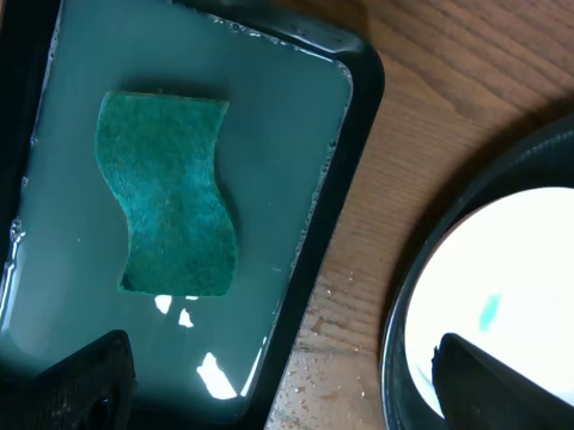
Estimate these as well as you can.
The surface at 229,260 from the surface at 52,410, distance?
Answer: Best guess: 166 mm.
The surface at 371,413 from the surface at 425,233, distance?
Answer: Best guess: 147 mm.
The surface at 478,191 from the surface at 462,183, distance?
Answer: Best guess: 15 mm.
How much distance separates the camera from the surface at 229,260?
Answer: Estimated at 229 mm.
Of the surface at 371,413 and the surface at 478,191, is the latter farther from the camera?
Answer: No.
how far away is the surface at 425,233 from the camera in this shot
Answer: 273 mm.
